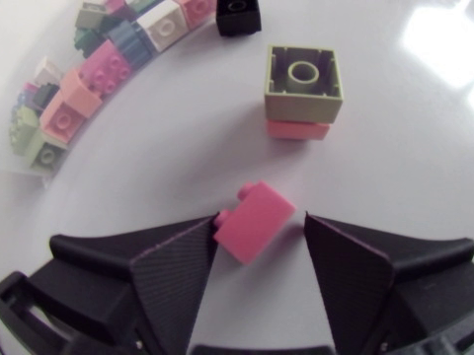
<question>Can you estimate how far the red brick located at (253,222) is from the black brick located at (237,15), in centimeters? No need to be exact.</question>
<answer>About 13 cm.</answer>
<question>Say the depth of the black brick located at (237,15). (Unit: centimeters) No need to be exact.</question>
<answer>About 13 cm.</answer>
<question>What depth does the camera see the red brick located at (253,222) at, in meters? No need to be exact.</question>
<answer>About 0.09 m.</answer>
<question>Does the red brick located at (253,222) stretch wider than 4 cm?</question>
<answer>No.</answer>
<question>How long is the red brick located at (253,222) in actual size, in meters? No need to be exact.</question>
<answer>About 0.03 m.</answer>
